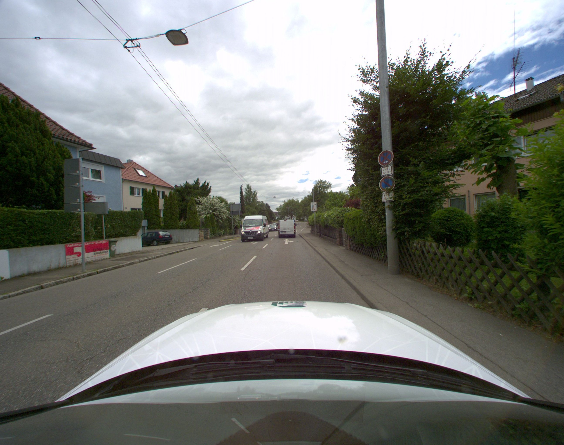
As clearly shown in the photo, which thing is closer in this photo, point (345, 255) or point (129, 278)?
point (129, 278)

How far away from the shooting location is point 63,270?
777 centimetres

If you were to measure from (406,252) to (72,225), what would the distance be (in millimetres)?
12596

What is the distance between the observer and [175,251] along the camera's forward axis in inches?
524

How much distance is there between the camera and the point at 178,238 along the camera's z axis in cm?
2202

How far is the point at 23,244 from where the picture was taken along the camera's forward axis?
7.36 metres

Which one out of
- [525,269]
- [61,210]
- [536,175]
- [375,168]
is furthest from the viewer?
[61,210]

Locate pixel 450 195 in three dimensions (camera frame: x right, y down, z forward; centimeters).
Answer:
(350, -55, 449)

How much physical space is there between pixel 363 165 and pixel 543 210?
187 inches

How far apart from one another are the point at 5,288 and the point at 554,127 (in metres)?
11.3

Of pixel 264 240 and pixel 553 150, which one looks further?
pixel 264 240

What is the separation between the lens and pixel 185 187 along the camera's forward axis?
1335 inches

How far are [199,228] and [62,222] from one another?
1407 cm

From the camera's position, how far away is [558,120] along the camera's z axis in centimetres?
231

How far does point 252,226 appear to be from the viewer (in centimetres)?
1965

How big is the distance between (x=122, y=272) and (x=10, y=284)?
2514 millimetres

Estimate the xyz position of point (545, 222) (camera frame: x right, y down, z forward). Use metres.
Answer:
(2.76, 0.01, 2.25)

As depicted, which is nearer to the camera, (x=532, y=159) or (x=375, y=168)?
(x=532, y=159)

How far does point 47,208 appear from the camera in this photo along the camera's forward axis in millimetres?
9375

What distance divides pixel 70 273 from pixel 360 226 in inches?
402

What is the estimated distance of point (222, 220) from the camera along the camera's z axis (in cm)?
3017

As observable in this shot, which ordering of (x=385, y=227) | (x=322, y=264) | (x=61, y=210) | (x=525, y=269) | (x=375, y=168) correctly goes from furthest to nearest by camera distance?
(x=61, y=210) → (x=322, y=264) → (x=375, y=168) → (x=385, y=227) → (x=525, y=269)

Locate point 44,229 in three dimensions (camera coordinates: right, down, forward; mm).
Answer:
(-9003, 297, 7884)
